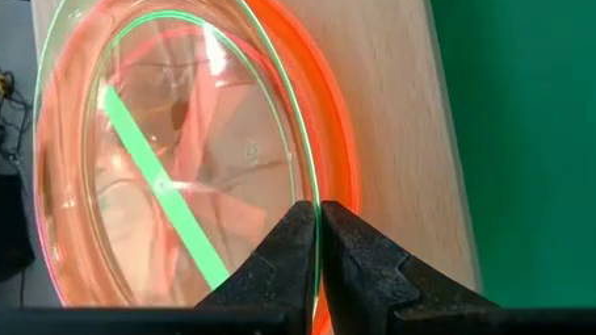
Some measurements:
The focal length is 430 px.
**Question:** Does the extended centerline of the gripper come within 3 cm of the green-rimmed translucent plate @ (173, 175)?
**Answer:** No

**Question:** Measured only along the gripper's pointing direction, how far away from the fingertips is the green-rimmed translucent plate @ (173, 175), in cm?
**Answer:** 4.6 cm

